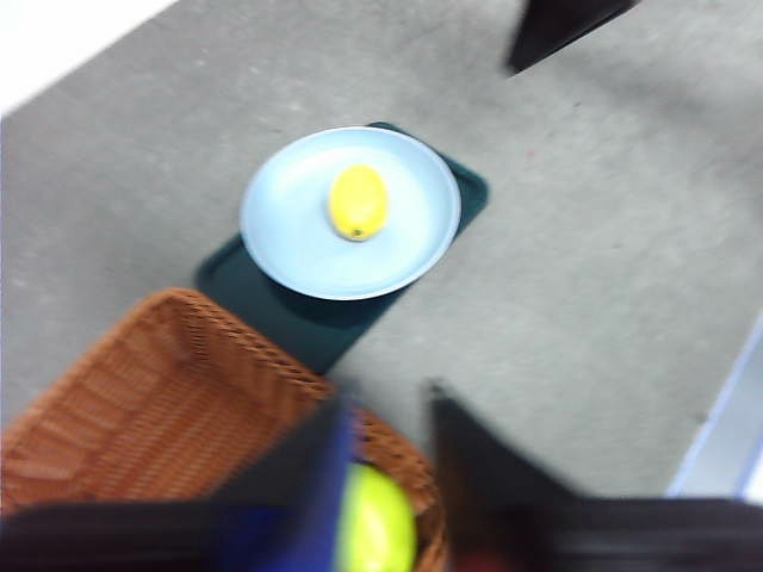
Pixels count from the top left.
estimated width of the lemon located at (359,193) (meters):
0.053
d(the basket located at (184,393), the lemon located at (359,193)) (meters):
0.227
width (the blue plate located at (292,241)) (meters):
0.207
